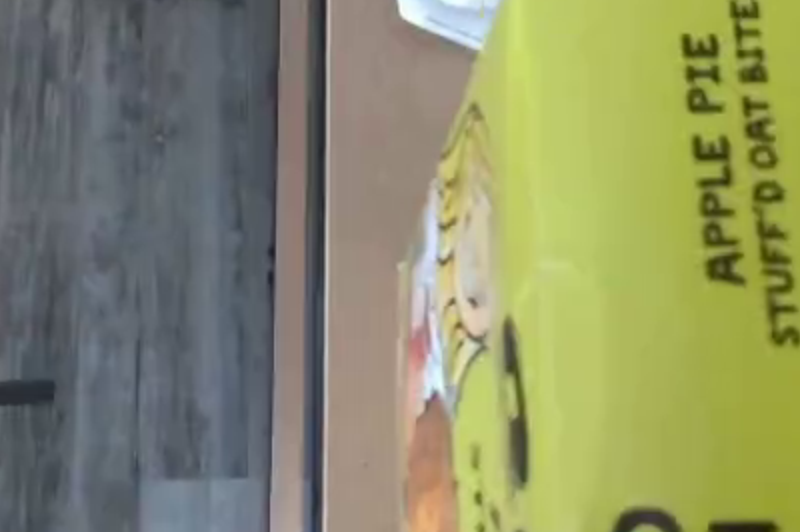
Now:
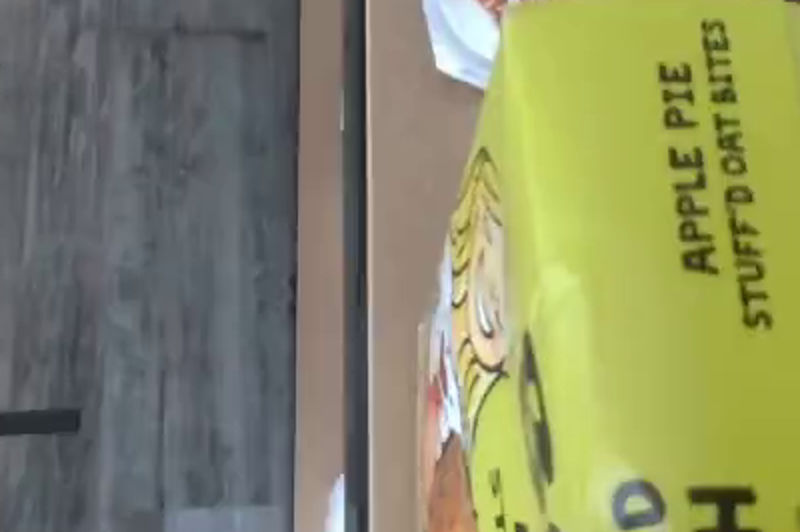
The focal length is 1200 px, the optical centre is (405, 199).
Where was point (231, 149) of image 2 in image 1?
[209, 115]
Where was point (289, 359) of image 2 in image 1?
[267, 329]
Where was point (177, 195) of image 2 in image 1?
[154, 162]
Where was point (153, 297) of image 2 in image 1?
[129, 266]
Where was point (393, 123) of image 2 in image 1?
[353, 74]
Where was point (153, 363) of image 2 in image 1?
[129, 332]
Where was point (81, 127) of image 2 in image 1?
[55, 92]
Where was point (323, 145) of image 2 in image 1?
[302, 112]
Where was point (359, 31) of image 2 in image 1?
out of view
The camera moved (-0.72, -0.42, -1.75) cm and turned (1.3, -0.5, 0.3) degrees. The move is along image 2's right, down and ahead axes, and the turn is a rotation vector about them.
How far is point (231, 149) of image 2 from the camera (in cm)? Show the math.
Match in image 1: (209, 115)
Lens distortion: small
Corrected for the turn = (209, 115) rotated by (-1.3, 0.5, -0.3) degrees = (220, 143)
Shift in x = 220 - 231 = -11 px
Pixels from centre = 220 - 405 = -185 px
Depth = (focal length · move right - pixels from centre · move ahead) / shift = (1200 · (-0.72) - (-185) · (-1.75)) / (-11) = (-864 - 323.75) / (-11) = -1187.75 / (-11) = 108.0 cm
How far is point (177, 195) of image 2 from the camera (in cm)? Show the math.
Match in image 1: (154, 162)
Lens distortion: small
Corrected for the turn = (154, 162) rotated by (-1.3, 0.5, -0.3) degrees = (165, 191)
Shift in x = 165 - 177 = -12 px
Pixels from centre = 165 - 405 = -240 px
Depth = (focal length · move right - pixels from centre · move ahead) / shift = (1200 · (-0.72) - (-240) · (-1.75)) / (-12) = (-864 - 420) / (-12) = -1284 / (-12) = 107.0 cm
